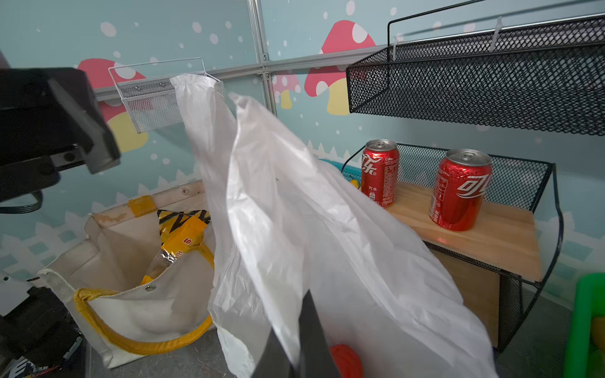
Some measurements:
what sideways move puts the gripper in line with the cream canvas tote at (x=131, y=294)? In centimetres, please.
Estimate: 21.5 centimetres left.

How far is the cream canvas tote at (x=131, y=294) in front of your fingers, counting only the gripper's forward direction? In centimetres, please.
About 12.4 centimetres.

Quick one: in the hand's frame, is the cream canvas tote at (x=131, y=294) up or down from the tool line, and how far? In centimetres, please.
Go 16.1 centimetres down.

